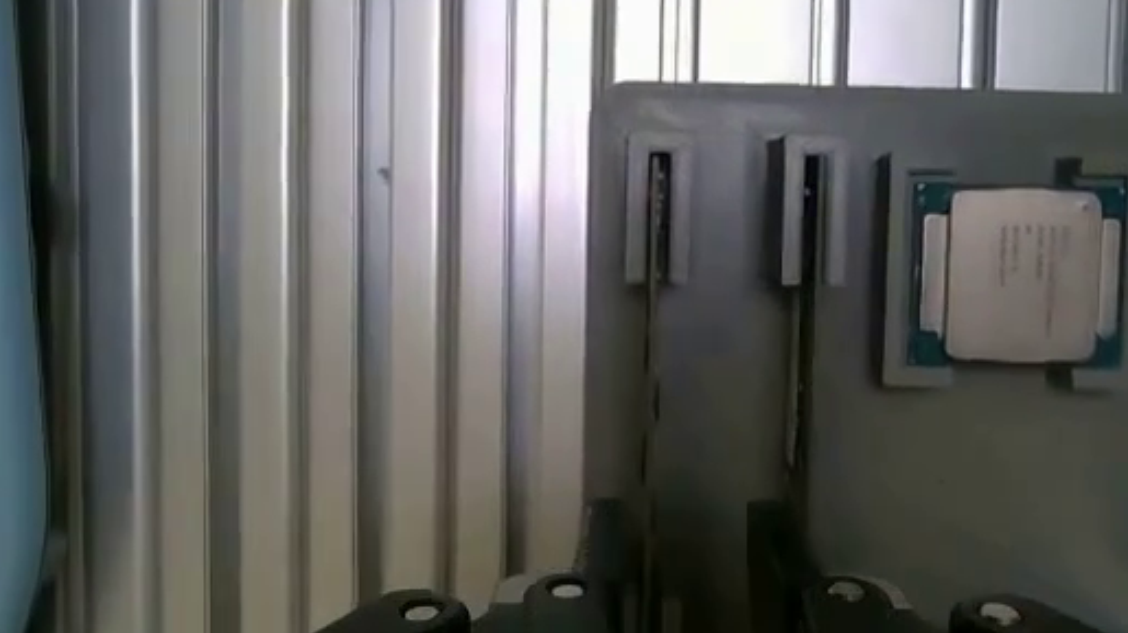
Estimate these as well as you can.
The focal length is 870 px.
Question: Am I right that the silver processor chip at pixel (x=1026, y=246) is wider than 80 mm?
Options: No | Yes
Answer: No

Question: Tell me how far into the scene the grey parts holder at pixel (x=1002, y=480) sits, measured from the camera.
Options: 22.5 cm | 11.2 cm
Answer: 22.5 cm

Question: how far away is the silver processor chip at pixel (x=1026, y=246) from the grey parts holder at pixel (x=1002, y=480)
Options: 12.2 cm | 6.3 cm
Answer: 6.3 cm

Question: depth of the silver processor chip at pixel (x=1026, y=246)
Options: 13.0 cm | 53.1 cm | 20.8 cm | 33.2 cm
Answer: 20.8 cm

